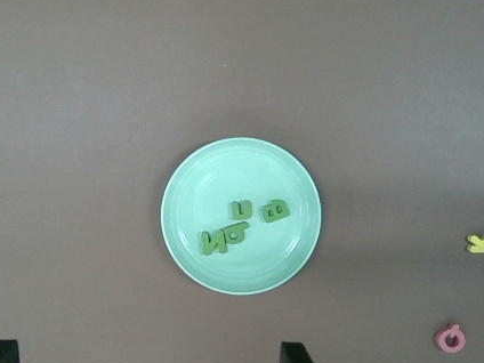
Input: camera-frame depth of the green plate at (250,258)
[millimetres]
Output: 584 mm
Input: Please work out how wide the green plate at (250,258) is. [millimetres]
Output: 199 mm
